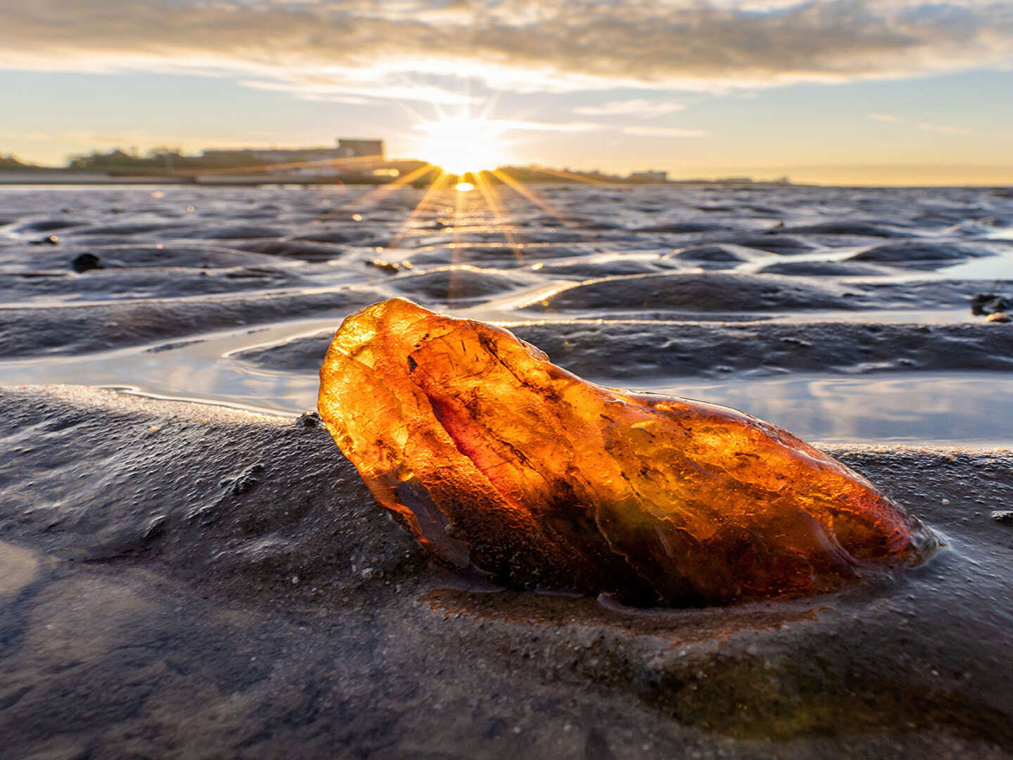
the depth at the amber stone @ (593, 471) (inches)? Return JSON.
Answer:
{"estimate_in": 3.2}
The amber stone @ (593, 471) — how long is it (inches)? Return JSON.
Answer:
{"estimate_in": 2.6}
